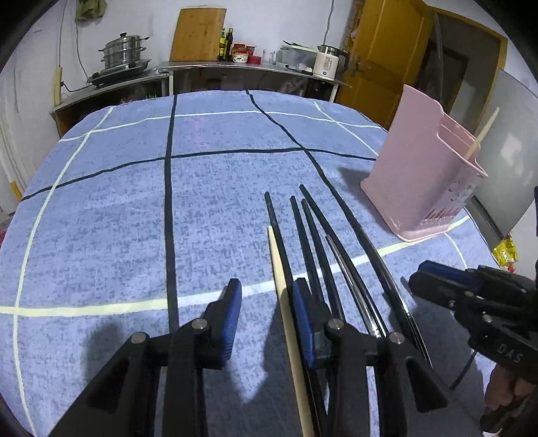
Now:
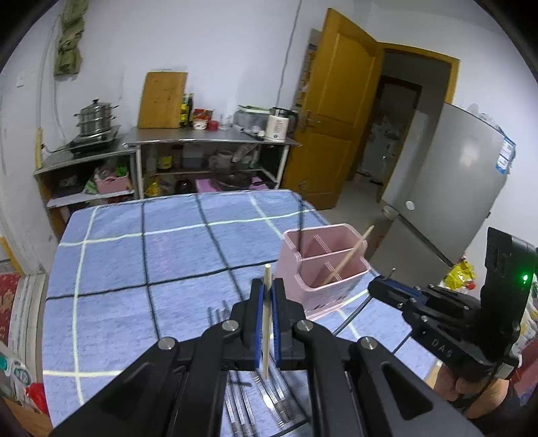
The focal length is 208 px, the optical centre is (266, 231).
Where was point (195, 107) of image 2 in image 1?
[235, 42]
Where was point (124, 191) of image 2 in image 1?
hidden
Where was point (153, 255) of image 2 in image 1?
[183, 132]
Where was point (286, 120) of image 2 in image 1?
[336, 59]
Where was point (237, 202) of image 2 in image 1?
[298, 103]
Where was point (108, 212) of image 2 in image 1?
[128, 107]
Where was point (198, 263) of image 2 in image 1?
[254, 140]
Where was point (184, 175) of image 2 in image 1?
hidden
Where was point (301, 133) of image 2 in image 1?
[350, 77]
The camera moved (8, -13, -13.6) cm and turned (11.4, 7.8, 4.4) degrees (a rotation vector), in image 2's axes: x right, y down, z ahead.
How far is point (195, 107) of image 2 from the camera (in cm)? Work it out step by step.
In image 1: (235, 42)
Lens distortion: too large to triangulate
Depth by eye ≈ 131.2 cm
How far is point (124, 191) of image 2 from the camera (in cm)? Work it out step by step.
In image 1: hidden, so can't triangulate
Depth by eye ≈ 102.4 cm
